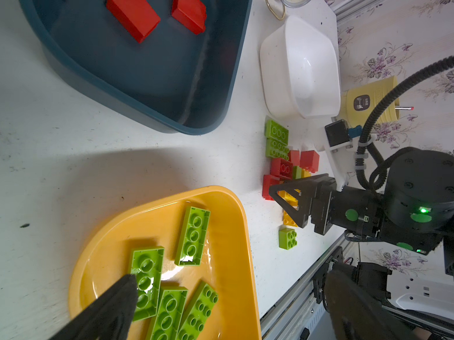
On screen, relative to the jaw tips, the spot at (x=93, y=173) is higher.
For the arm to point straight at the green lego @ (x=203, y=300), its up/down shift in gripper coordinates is 16.1 centimeters down.
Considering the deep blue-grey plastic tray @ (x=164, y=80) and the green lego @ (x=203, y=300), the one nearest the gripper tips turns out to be the green lego.
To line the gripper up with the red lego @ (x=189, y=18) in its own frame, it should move 5.0 centimeters to the left and 13.7 centimeters up.
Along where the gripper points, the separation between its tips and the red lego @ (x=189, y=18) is 23.4 centimeters.
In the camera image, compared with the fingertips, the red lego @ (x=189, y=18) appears higher.
